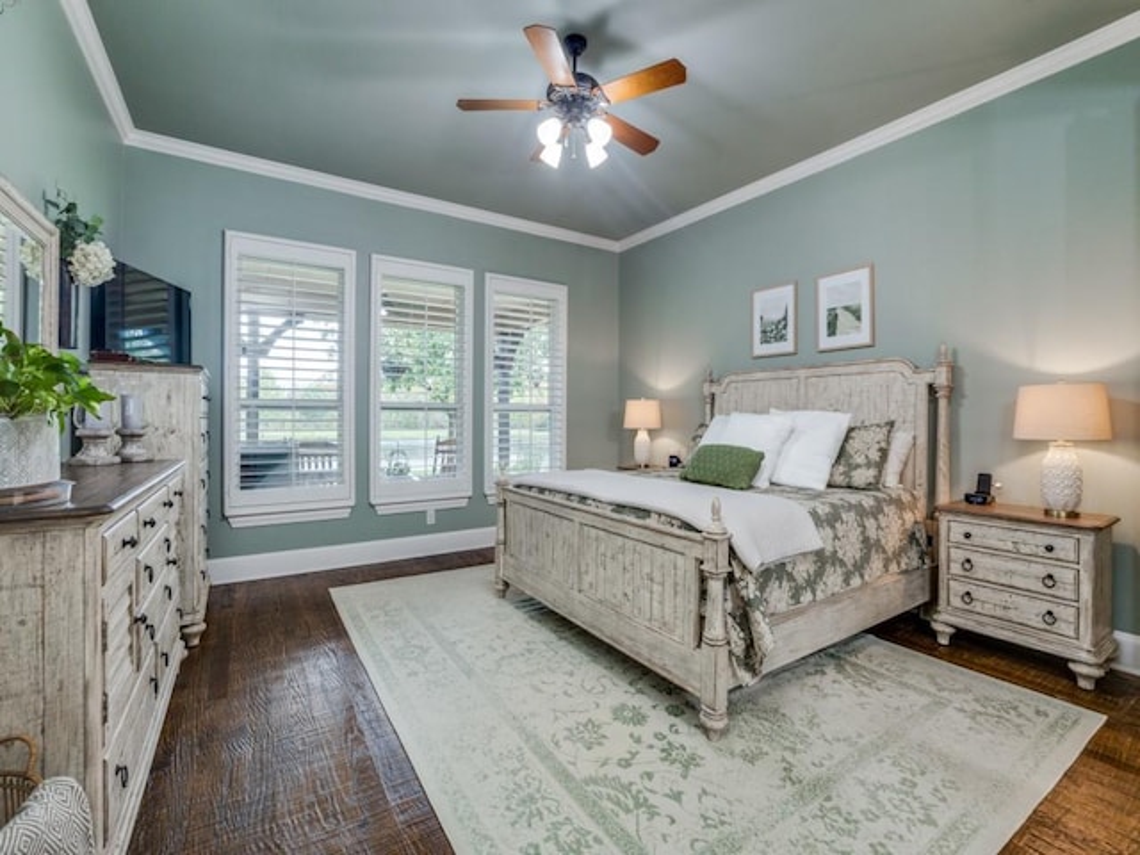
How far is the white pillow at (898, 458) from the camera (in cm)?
314.6
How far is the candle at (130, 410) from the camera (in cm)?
244.1
